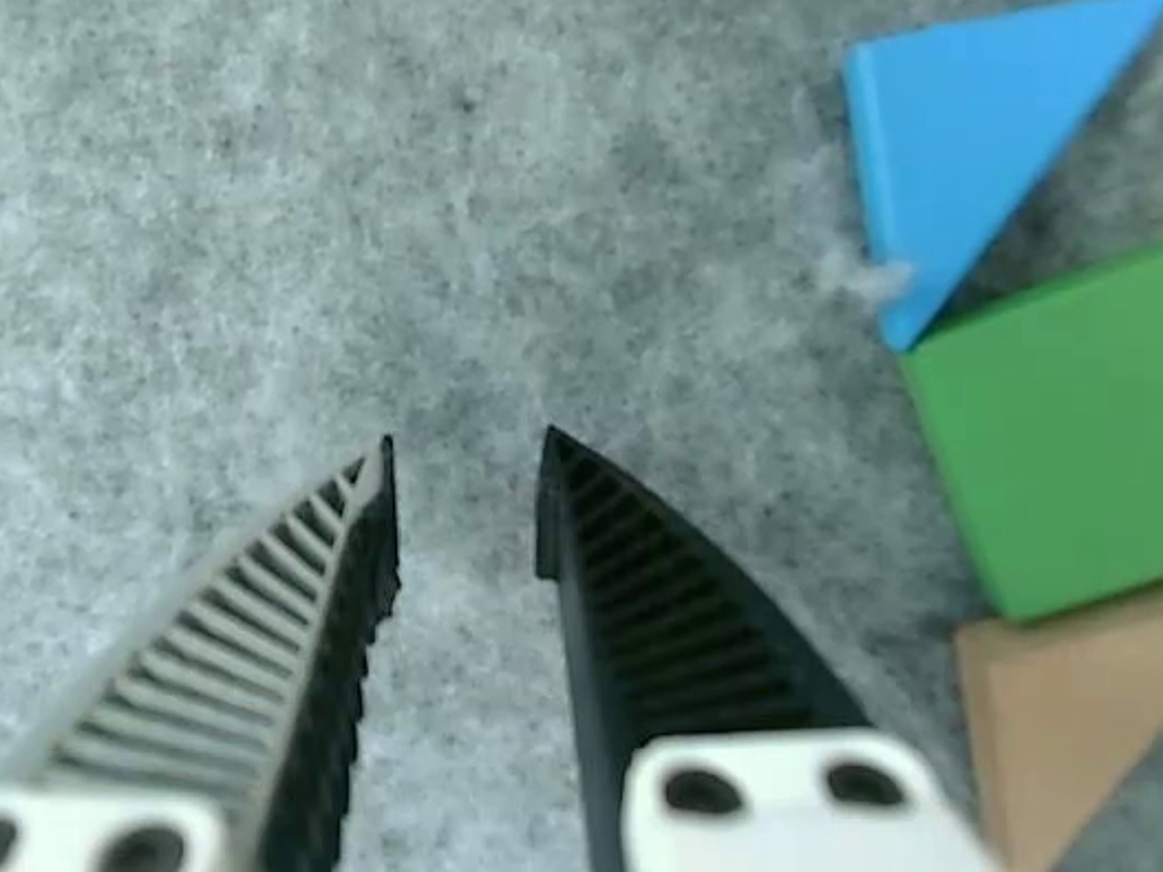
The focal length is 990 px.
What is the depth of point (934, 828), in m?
0.07
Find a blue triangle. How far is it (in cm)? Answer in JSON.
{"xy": [974, 135], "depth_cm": 10.7}
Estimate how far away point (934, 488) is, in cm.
12.5
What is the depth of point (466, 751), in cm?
13.5
